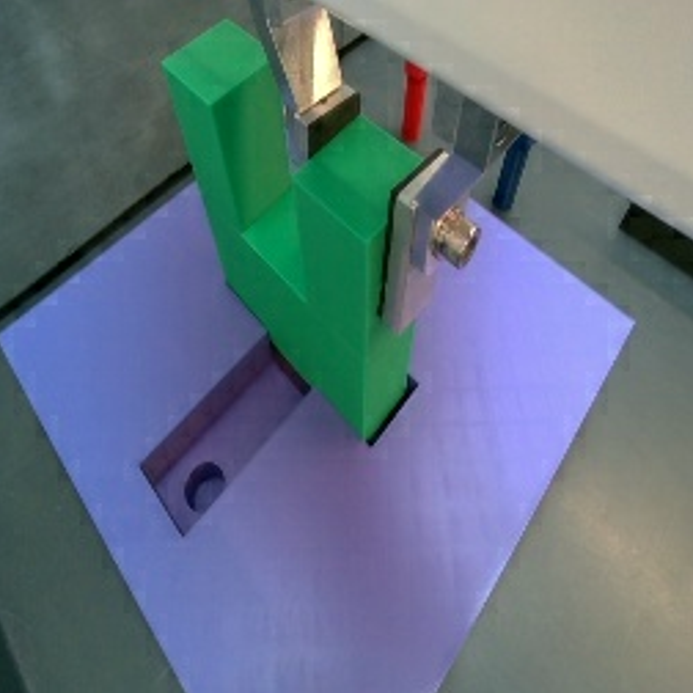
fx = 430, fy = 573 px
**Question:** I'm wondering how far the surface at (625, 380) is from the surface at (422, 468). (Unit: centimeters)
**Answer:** About 16.5 cm, straight-line.

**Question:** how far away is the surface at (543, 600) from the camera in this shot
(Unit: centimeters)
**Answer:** 21.3 cm, roughly.

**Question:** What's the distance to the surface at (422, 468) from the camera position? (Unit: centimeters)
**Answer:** That's 18.5 cm.

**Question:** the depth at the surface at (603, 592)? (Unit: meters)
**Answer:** Its depth is about 0.215 m.

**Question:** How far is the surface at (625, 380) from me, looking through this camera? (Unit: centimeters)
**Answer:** Roughly 26.9 cm.

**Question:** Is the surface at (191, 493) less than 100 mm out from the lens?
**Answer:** No

